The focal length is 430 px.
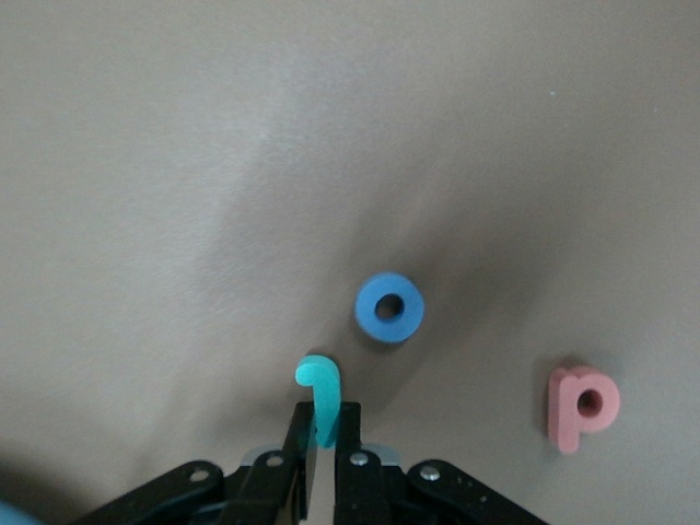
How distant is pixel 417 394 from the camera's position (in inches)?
6.45

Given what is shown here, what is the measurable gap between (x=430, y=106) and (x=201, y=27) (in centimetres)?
8.3

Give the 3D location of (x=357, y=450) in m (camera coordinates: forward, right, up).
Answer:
(0.123, 0.001, -0.053)

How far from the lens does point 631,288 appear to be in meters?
0.16

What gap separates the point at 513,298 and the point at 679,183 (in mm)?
76

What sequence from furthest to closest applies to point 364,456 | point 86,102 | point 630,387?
point 630,387 → point 86,102 → point 364,456

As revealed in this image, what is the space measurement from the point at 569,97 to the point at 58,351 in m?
0.21

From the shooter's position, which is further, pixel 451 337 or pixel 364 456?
pixel 451 337

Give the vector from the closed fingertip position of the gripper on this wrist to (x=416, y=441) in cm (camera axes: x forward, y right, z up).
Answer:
(0.2, 3.5, -0.6)

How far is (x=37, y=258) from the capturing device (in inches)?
5.96

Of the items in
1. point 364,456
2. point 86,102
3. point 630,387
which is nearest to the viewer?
point 364,456

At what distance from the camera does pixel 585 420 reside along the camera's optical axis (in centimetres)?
16.4

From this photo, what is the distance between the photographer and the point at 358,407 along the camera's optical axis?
0.15 m

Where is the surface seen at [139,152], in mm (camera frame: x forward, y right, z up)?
(148, -75, 40)

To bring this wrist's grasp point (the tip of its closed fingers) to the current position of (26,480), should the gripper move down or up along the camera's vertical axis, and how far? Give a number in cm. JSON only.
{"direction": "down", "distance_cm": 1.9}

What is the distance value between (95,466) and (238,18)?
0.570 feet

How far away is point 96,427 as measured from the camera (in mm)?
160

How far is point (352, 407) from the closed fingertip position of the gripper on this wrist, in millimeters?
17

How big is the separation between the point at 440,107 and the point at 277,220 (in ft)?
0.23

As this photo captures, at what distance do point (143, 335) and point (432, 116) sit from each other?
13.2cm

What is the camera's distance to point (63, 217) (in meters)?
0.15

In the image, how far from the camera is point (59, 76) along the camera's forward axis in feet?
0.47

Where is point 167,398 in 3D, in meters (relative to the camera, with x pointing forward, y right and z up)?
(0.160, -0.070, -0.050)

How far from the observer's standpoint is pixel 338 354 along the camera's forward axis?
160 mm

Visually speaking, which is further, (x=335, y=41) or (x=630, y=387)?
(x=630, y=387)

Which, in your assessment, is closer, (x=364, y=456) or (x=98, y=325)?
(x=364, y=456)

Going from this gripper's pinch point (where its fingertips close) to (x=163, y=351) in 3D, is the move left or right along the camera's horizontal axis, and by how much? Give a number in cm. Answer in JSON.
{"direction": "left", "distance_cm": 6.1}
